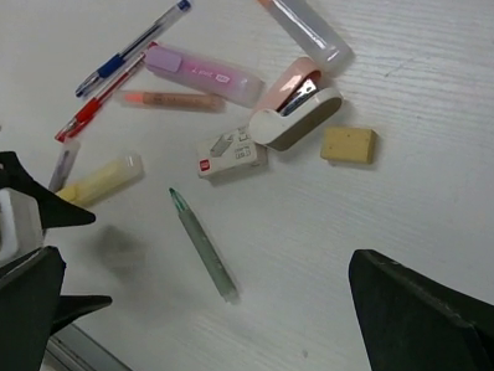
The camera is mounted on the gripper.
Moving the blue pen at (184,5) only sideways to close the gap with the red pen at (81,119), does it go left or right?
Left.
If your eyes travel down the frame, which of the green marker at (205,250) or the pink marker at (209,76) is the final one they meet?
The green marker.
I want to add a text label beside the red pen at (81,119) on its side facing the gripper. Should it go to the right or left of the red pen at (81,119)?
Right.
